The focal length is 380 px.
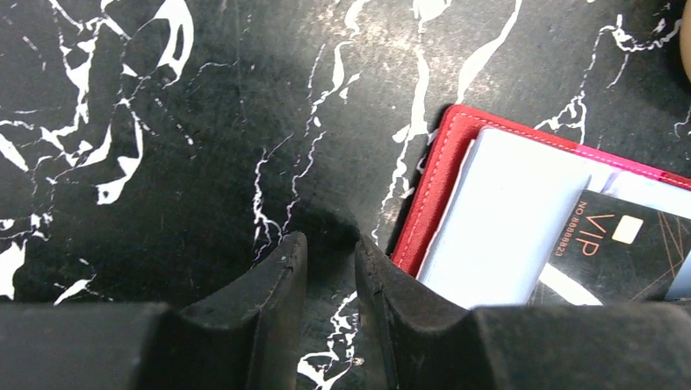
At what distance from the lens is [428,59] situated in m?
0.136

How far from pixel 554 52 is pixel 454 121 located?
4.5 centimetres

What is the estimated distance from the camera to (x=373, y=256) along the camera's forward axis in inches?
4.52

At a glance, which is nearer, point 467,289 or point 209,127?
point 209,127

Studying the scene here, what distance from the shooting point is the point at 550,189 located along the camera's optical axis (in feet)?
0.524

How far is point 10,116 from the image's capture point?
121 mm

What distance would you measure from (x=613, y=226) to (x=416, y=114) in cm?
10.3

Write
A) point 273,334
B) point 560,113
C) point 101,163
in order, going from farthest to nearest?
point 560,113, point 101,163, point 273,334

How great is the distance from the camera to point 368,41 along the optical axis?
0.431 feet

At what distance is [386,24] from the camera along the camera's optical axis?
0.131 m

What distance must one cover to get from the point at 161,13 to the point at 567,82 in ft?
0.484

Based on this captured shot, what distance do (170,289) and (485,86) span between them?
0.475 ft

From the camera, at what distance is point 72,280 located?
0.463 feet

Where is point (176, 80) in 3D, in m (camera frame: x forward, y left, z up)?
(0.126, 0.057, 0.039)

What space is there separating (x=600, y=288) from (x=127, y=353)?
200 mm

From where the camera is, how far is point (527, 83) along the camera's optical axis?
144 millimetres

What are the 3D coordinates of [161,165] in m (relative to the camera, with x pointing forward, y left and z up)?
(0.133, 0.066, 0.011)

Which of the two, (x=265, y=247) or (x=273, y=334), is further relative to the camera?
(x=265, y=247)

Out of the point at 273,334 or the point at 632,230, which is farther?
the point at 632,230

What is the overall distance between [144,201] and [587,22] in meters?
0.176

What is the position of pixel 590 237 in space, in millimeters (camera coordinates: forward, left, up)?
(167, -107, -19)

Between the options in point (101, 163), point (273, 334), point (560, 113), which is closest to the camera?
point (273, 334)

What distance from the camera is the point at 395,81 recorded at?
137 millimetres
